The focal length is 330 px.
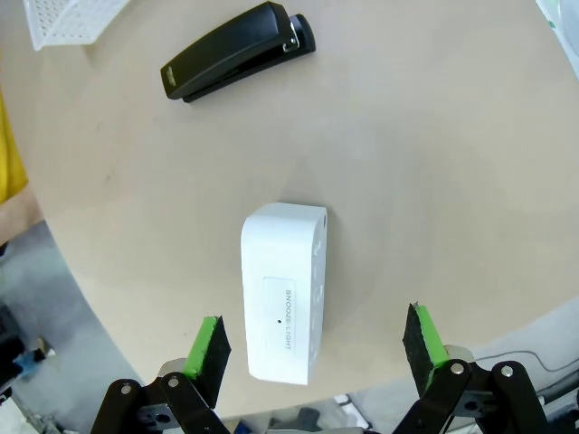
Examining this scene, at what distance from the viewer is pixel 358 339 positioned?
0.290m

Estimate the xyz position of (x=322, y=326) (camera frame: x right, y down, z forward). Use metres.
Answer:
(0.025, 0.087, 0.295)

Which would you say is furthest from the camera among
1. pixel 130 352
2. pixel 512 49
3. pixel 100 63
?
pixel 130 352

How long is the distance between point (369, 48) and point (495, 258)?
19.5 centimetres

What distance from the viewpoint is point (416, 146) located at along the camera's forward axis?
22.9 centimetres

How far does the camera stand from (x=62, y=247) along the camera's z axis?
35.9 cm

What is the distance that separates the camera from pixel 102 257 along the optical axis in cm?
34.2

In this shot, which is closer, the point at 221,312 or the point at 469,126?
the point at 469,126

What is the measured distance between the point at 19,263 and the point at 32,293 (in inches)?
8.69

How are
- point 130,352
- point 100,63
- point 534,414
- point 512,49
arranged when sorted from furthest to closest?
point 130,352 → point 100,63 → point 512,49 → point 534,414

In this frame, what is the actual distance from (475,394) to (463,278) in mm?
187

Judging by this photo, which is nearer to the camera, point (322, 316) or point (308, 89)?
point (308, 89)

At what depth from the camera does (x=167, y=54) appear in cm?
25.1

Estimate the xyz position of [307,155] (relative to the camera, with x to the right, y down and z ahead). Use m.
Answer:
(0.009, -0.062, 0.252)

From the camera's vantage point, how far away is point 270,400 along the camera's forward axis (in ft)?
1.126

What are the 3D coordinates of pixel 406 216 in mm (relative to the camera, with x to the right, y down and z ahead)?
(87, -14, 247)

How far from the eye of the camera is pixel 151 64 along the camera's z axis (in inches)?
10.13

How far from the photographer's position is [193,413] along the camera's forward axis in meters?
0.081

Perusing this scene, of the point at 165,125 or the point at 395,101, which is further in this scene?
the point at 165,125

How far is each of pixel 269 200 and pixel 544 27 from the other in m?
0.281

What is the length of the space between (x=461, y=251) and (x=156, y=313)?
0.322 meters

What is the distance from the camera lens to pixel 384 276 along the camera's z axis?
0.266 meters

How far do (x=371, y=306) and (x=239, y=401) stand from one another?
21.1cm
